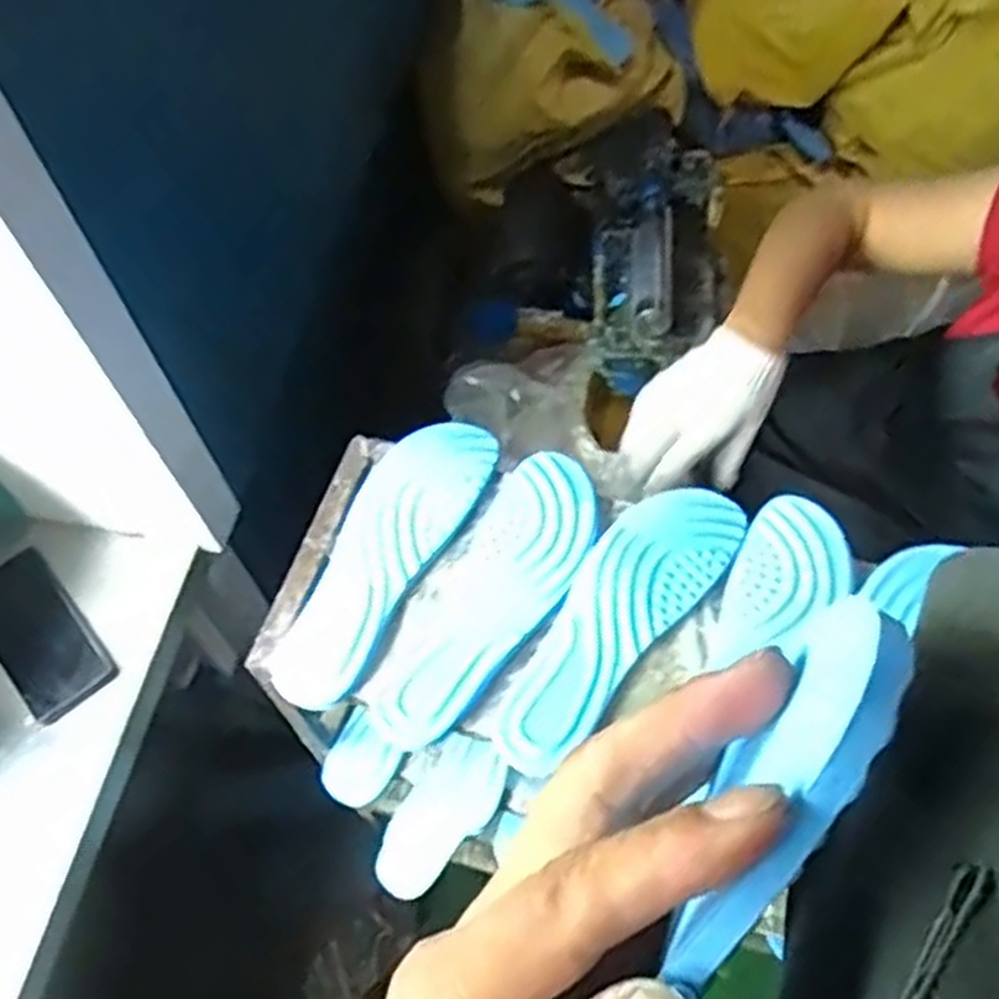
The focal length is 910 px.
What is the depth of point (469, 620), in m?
0.638
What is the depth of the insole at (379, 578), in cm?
66.1
